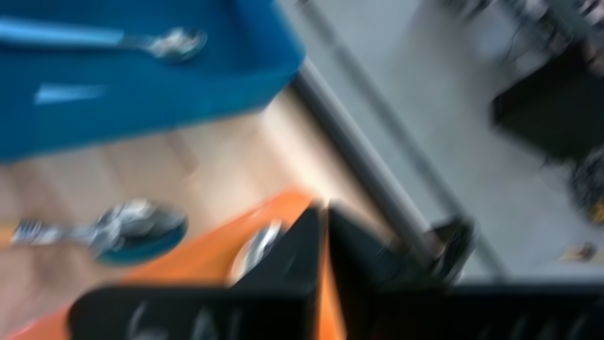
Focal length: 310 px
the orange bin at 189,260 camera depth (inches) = 8.7
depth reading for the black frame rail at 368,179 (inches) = 11.7
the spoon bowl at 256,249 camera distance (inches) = 8.5
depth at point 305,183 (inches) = 11.2
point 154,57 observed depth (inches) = 11.0
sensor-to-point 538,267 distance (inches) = 62.5
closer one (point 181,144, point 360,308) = point 360,308
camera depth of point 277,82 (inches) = 10.2
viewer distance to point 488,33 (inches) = 97.6
